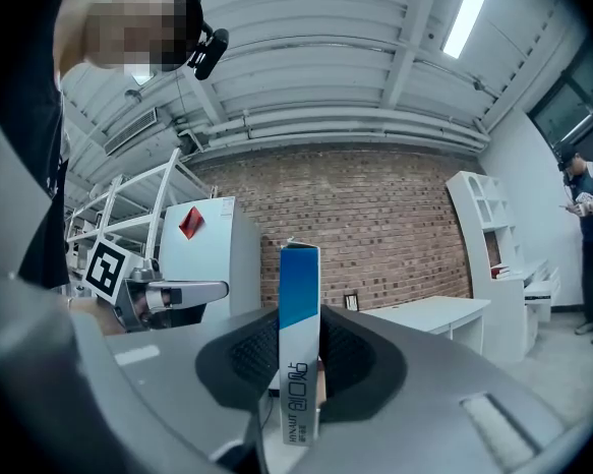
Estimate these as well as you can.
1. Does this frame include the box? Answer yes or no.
Yes
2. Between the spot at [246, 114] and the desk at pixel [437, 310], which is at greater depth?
The spot at [246, 114] is the more distant one.
